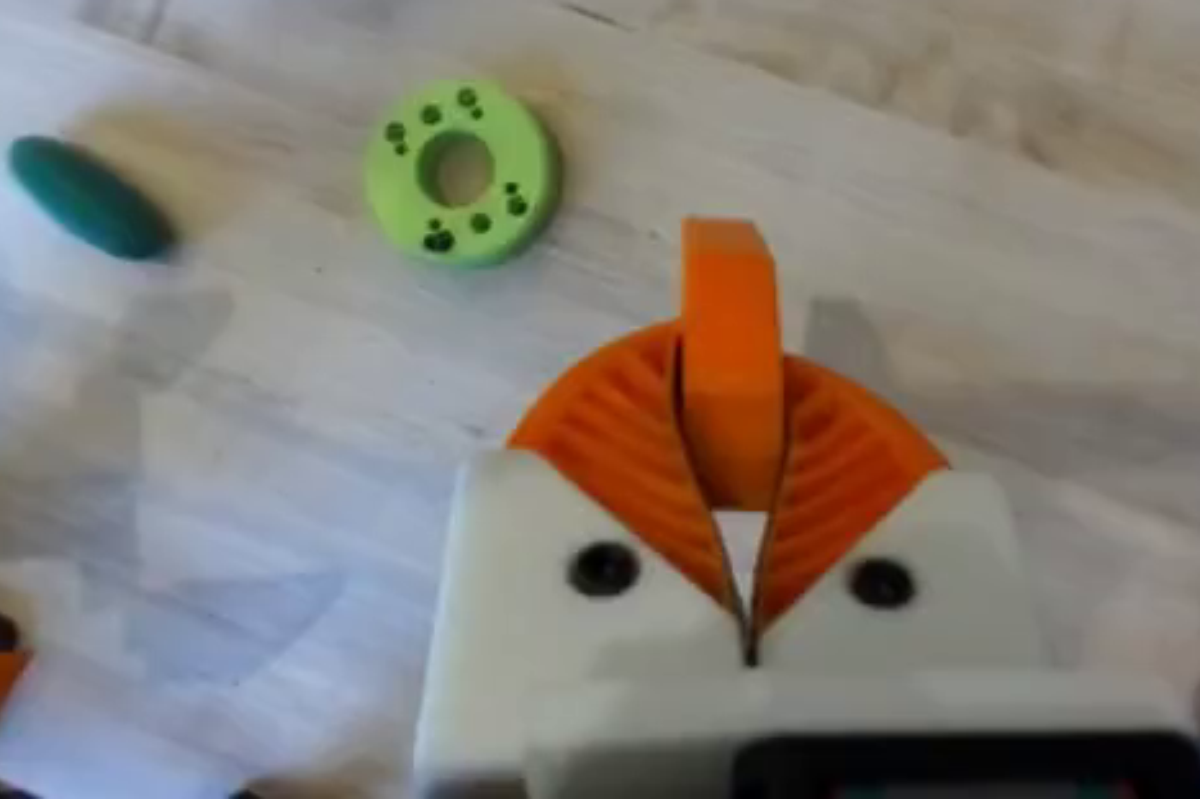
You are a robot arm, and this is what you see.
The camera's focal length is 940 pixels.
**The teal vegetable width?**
4 cm

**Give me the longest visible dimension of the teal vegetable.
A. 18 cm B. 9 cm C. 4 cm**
B

